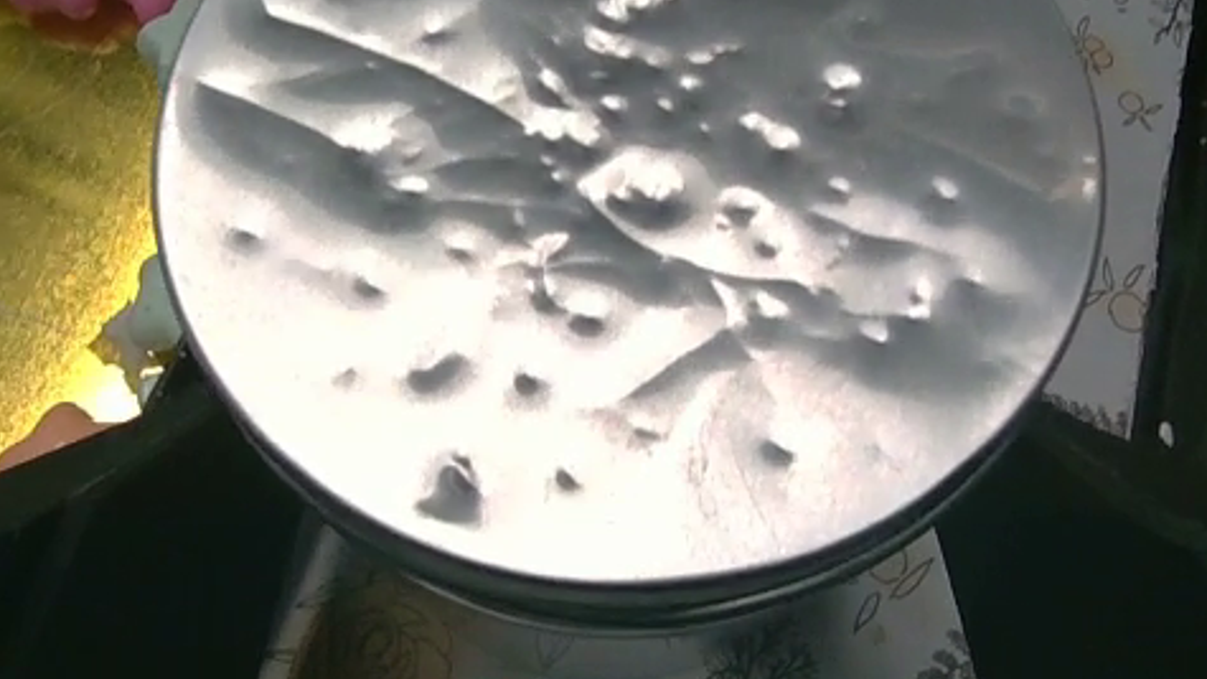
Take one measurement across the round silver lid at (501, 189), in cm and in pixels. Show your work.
Physical span ≈ 7.9 cm
Edge pixels: (156, 189), (1099, 189)
Apparent span = 1099 - 156 = 943 px
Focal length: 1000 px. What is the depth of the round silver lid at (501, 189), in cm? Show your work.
Distance from the camera = focal length · physical span / apparent span = 1000 · 7.9 / 943 = 8.4 cm
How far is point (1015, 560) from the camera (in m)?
0.112
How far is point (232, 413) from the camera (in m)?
0.076
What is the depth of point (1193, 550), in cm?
7.7
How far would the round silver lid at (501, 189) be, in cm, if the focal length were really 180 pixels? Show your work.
Distance from the camera = focal length · physical span / apparent span = 180 · 7.9 / 943 = 1.5 cm
